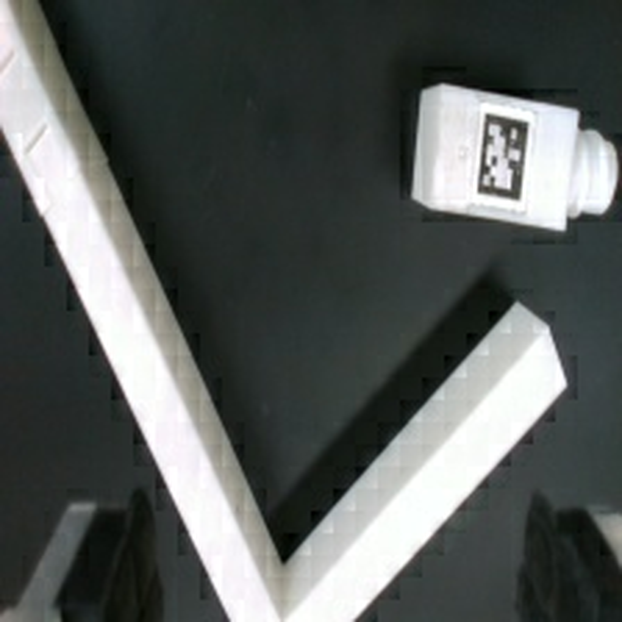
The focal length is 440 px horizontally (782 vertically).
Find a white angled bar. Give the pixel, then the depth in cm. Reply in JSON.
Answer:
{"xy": [167, 362], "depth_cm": 20.2}

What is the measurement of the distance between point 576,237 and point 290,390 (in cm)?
15.7

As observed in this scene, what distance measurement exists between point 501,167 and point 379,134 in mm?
58

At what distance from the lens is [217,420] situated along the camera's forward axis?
0.759 ft

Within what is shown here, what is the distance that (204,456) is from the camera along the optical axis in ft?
0.67

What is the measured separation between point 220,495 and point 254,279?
0.06 m

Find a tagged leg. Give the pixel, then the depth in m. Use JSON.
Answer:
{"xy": [501, 154], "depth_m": 0.195}

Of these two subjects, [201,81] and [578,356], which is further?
[578,356]

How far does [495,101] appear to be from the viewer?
192 millimetres

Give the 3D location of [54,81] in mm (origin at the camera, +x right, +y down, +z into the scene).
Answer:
(-116, -56, 195)

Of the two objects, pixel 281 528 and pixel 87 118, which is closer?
pixel 87 118

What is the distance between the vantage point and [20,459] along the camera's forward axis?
231 millimetres

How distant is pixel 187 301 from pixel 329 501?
0.320 ft

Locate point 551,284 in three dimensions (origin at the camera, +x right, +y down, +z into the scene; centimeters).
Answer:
(12.5, -0.6, 23.4)

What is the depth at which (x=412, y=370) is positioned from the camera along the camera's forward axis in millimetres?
236

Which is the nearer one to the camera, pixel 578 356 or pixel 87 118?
pixel 87 118

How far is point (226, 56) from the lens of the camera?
0.21 metres

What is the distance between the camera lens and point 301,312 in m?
0.23

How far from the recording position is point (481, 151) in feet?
0.64
